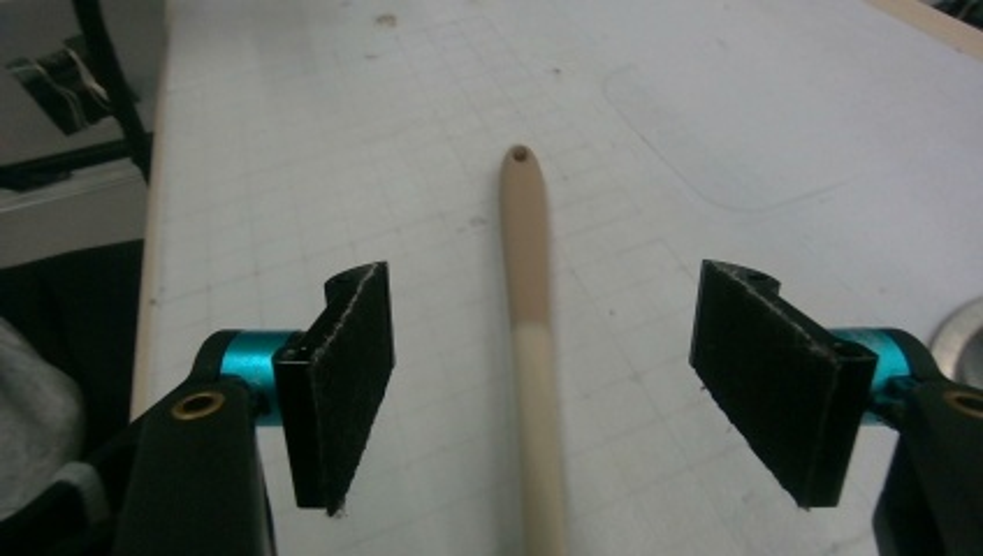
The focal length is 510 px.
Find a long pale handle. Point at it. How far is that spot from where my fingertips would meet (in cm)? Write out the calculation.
Where the fingertips would meet: at (531, 306), depth ≈ 11.2 cm
Long pale handle: at (522, 188), depth ≈ 25.5 cm
Forward = object depth − fingertip depth = 25.5 − 11.2 = 14.3 cm
Right of the fingertips ≈ 0.7 cm
Down from the fingertips ≈ -5.1 cm
Straight-line distance = √(forward² + right² + down²) = √(14.3² + 0.7² + (-5.1)²) = 15.2 cm
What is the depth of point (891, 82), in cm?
31.0
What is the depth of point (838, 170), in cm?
26.6
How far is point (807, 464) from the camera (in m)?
0.071
